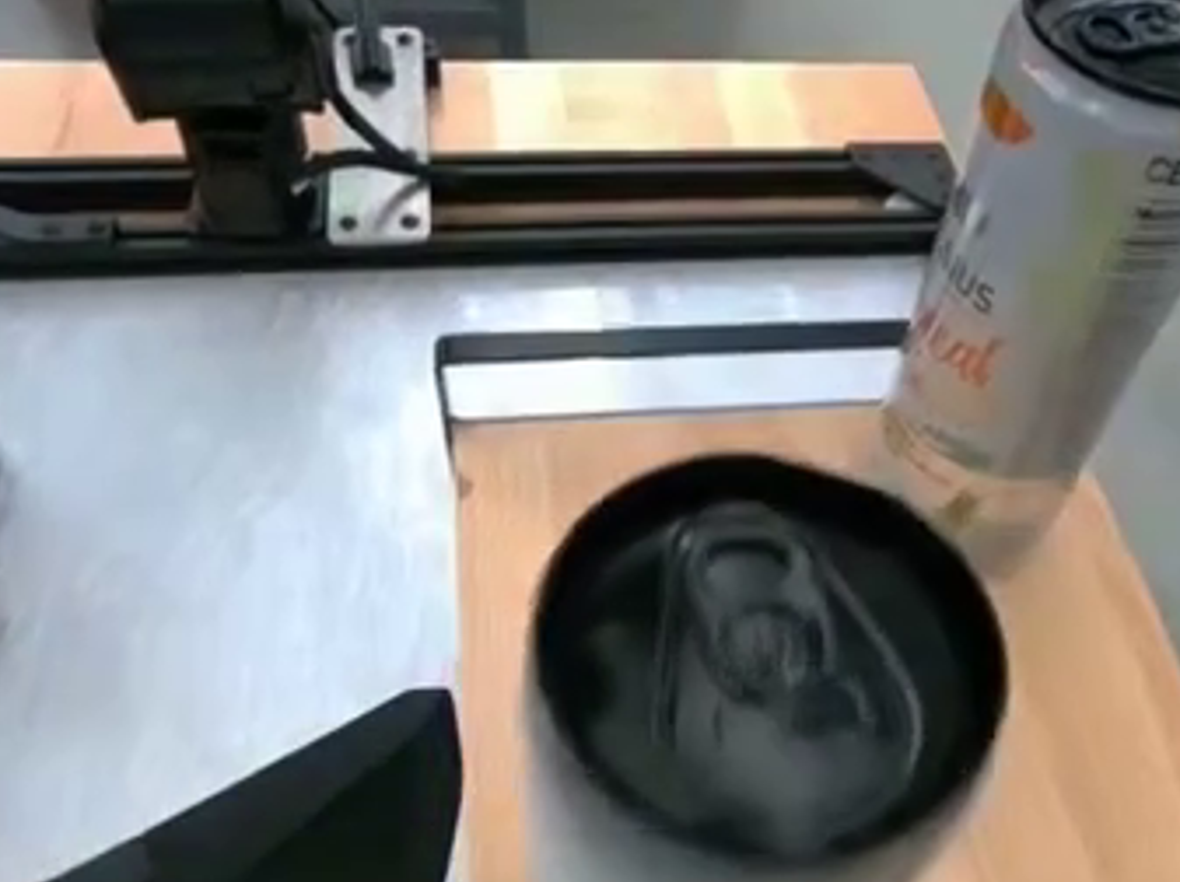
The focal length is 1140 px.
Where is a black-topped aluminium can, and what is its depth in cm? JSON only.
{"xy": [1143, 61], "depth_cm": 21.8}
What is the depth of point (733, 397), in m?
0.363
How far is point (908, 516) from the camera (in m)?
0.146
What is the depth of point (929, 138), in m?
0.711
